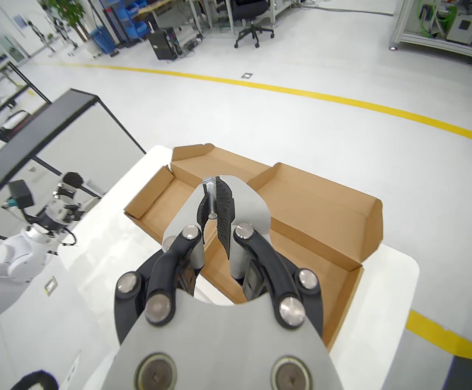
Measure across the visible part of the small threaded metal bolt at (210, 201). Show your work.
Actual size: about 2.9 cm
Edge pixels: (208, 177), (212, 219)
Size in the image = sqrt((212 - 208)^2 + (219 - 177)^2) = 42 px
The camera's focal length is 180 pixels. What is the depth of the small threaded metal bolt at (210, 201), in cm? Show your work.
Distance = focal length * actual size / size in the image = 180 * 2.9 / 42 = 12.4 cm
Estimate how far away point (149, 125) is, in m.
2.236
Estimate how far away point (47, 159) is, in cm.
69.8
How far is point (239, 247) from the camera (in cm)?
8.4
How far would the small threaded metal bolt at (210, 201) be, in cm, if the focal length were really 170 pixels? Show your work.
Distance = focal length * actual size / size in the image = 170 * 2.9 / 42 = 11.7 cm
